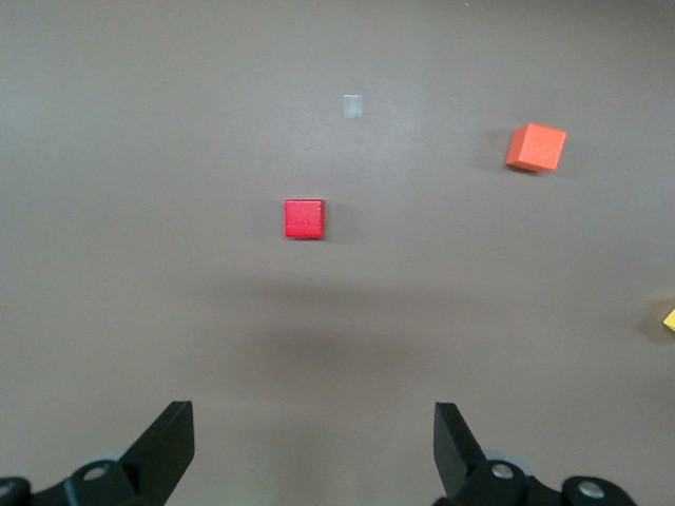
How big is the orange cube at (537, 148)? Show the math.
True span ≈ 6.4 cm
Endpoints: (511, 142), (561, 154)
Span in the image = √((561 - 511)² + (154 - 142)²) = 51 px
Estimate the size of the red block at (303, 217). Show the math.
True span ≈ 5.4 cm
Endpoints: (303, 198), (303, 239)
Span in the image = 239 - 198 = 41 px
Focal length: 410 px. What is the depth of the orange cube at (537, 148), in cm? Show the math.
Depth = focal length · true span / span in the image = 410 · 6.4 / 51 = 51.5 cm
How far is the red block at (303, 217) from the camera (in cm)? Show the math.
Depth = focal length · true span / span in the image = 410 · 5.4 / 41 = 54.0 cm
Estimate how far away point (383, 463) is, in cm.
64.2
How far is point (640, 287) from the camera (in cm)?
58.6
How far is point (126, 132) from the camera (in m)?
0.57
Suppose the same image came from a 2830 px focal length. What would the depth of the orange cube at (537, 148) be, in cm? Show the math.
Depth = focal length · true span / span in the image = 2830 · 6.4 / 51 = 355.1 cm
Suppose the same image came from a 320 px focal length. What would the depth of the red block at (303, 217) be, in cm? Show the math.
Depth = focal length · true span / span in the image = 320 · 5.4 / 41 = 42.1 cm
